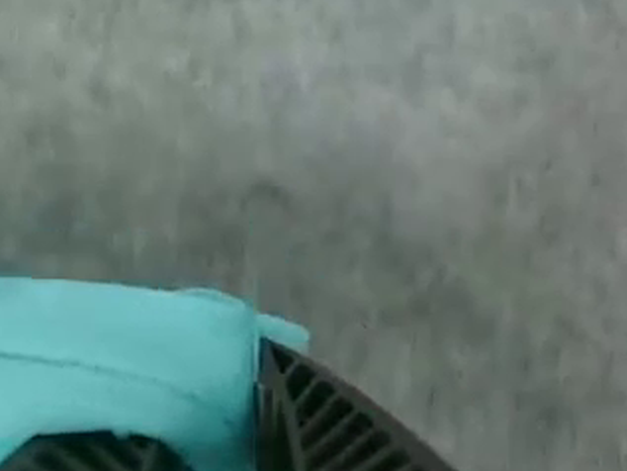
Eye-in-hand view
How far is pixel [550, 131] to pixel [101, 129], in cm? 13.3 centimeters
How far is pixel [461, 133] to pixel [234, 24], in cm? 7.6 centimeters
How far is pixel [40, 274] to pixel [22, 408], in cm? 13.2 centimeters
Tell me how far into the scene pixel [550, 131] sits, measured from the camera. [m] 0.270 meters
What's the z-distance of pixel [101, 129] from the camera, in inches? 9.9 inches
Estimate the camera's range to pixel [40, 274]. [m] 0.237 meters
